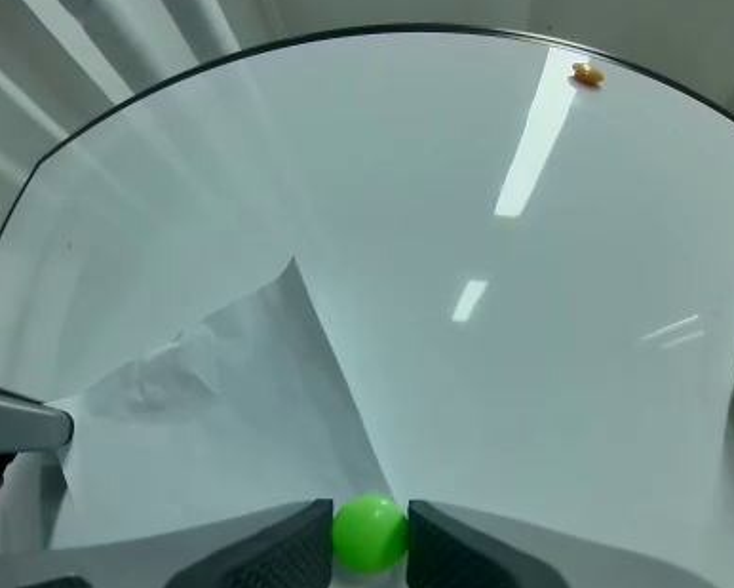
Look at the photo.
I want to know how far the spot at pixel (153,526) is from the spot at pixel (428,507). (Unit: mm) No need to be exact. 140 mm
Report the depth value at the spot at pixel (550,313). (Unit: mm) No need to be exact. 119 mm
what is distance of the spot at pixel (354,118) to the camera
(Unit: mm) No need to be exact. 199 mm
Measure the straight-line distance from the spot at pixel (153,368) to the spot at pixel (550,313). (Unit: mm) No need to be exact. 199 mm
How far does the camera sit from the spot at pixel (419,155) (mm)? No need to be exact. 174 mm
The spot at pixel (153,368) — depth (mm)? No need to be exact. 127 mm
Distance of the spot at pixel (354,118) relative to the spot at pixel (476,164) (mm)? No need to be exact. 93 mm
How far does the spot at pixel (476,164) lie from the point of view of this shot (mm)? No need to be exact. 165 mm
